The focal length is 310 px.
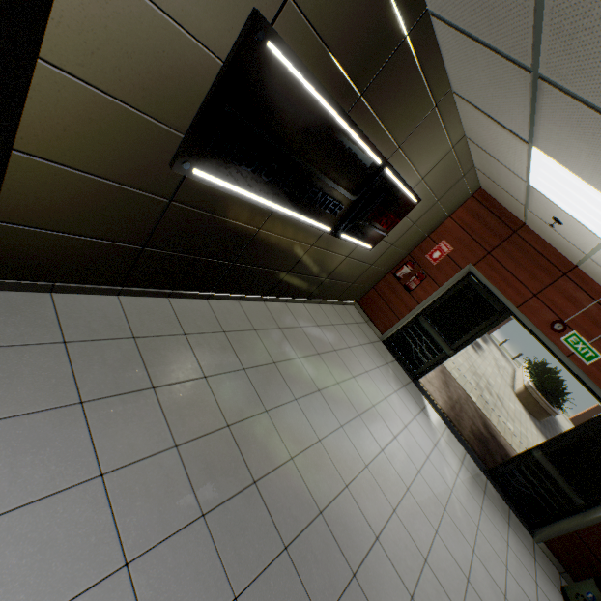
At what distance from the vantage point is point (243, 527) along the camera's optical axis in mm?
2213

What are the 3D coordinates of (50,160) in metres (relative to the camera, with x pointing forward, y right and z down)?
(1.81, -1.44, -0.81)

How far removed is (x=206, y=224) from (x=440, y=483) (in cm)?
453

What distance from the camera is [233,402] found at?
2913 millimetres

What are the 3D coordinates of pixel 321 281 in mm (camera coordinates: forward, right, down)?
(5081, 342, -305)

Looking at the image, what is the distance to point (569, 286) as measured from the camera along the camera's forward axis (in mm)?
4829

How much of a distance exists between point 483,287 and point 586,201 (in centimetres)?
313

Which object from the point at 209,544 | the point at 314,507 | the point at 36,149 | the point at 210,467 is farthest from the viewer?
the point at 314,507

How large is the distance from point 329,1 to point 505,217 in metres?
4.82

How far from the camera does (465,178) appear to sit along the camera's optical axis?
4.96m

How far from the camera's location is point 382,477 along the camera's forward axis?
3.57 meters

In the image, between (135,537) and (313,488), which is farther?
(313,488)

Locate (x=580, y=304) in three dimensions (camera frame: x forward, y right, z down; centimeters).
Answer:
(475, 433, 7)

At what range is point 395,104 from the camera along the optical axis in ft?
9.54

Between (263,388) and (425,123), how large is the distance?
336 cm

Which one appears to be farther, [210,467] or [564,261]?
[564,261]

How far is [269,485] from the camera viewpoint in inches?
101

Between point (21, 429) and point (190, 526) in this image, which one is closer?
point (21, 429)

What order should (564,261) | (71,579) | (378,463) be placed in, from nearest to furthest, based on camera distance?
(71,579) < (378,463) < (564,261)

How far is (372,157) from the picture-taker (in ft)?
10.5

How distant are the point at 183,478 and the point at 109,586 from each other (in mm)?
639

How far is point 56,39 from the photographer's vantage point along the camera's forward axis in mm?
1452

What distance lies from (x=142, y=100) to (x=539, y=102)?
2.60 meters
